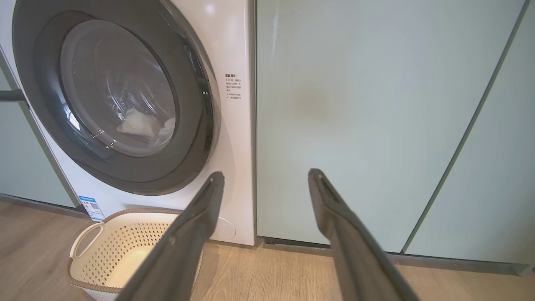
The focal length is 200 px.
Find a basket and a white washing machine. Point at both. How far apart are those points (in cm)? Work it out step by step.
Basket: at (101, 269), depth ≈ 54.2 cm
White washing machine: at (131, 67), depth ≈ 42.8 cm
Gap across the image ≈ 53.0 cm
Depth gap = 54.2 - 42.8 = 11.4 cm
Total distance = √(gap across the image² + depth gap²) = √(53.0² + 11.4²) = 54.2 cm
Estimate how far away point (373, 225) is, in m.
0.534
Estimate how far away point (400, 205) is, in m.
0.490
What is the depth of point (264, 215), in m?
0.564
